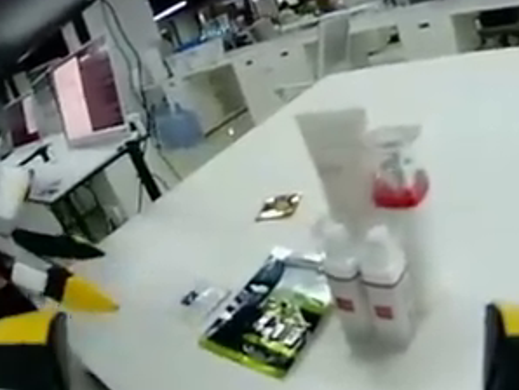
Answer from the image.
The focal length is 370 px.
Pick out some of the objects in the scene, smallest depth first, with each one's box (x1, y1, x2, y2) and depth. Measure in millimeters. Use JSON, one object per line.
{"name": "small white bottle", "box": [359, 225, 415, 350], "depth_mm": 230}
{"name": "small white bottle", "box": [319, 219, 373, 345], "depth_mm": 247}
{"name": "white squeeze tube", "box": [296, 108, 374, 235], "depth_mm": 275}
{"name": "small gold packet", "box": [256, 193, 301, 221], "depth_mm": 555}
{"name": "computer monitor", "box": [51, 35, 129, 146], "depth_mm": 823}
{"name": "computer monitor", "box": [5, 94, 42, 148], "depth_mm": 1413}
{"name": "office chair", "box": [275, 14, 352, 103], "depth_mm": 2084}
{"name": "blue plastic object", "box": [155, 104, 204, 150], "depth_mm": 3713}

